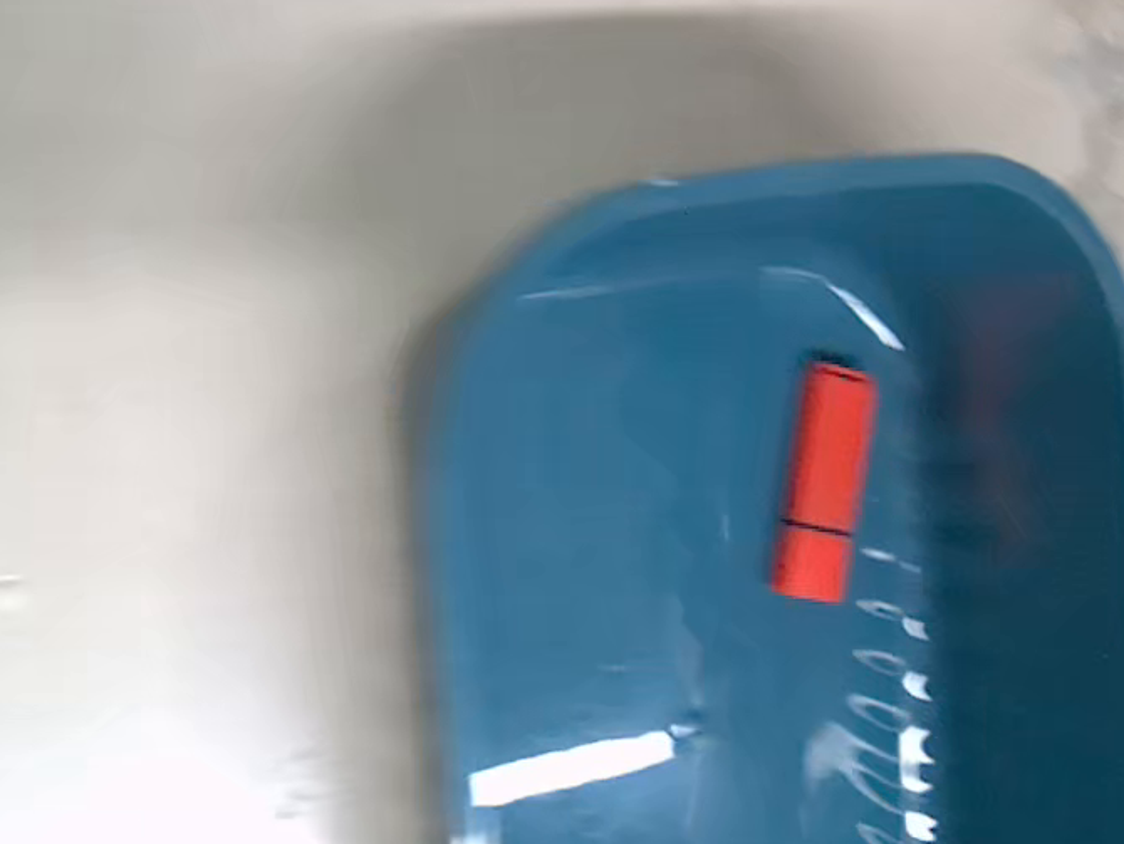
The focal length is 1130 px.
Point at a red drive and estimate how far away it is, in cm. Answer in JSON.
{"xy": [836, 403], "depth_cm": 27.8}
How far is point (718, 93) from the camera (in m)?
0.271
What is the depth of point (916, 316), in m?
0.277
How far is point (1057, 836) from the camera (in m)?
0.265
